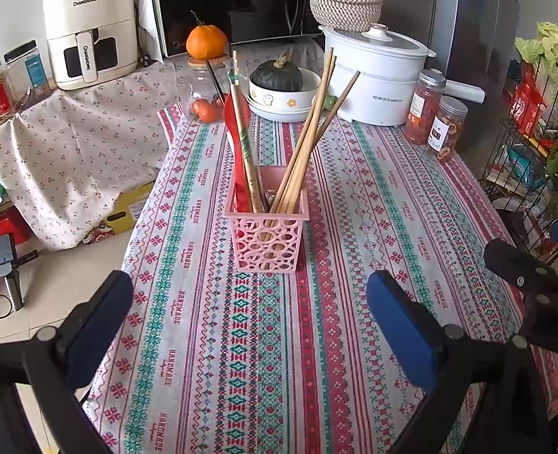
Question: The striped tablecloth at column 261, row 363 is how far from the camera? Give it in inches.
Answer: roughly 10.0 inches

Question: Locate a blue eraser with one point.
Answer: blue eraser not found

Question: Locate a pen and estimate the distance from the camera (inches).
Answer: not in this picture

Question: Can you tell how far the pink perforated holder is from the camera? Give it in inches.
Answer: roughly 10.9 inches

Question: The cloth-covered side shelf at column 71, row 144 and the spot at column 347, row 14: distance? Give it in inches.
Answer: roughly 27.6 inches

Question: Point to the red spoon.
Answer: column 236, row 135

